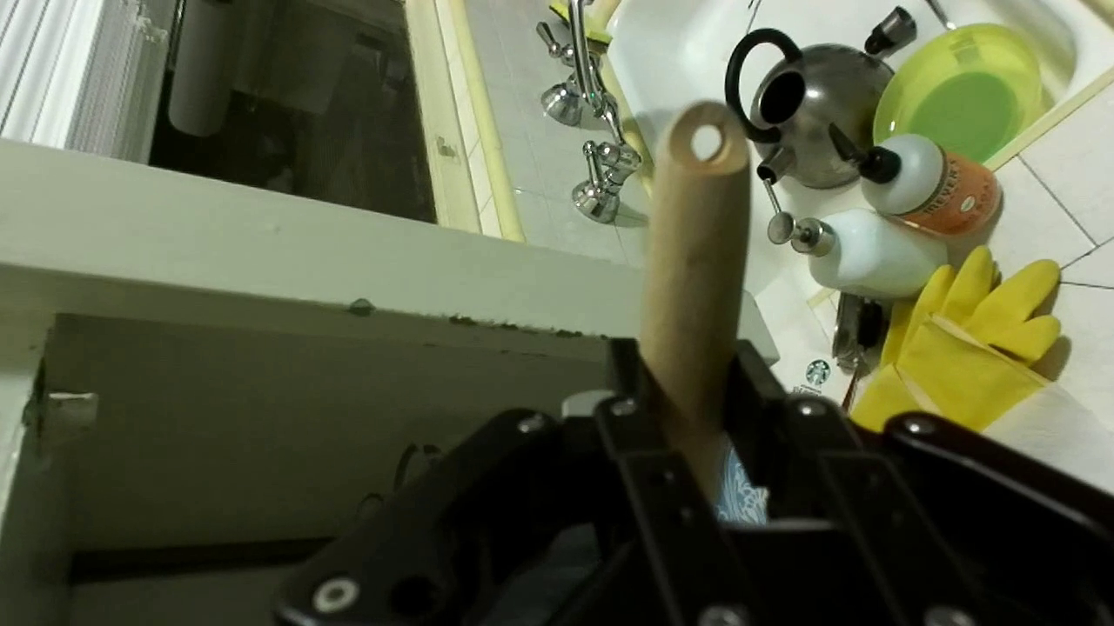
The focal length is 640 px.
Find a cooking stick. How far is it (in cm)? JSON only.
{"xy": [701, 188], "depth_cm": 13.2}
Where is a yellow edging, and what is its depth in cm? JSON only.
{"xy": [473, 75], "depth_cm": 93.3}
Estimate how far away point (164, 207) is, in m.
0.201
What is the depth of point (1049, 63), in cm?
64.2
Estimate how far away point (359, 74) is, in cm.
127.8
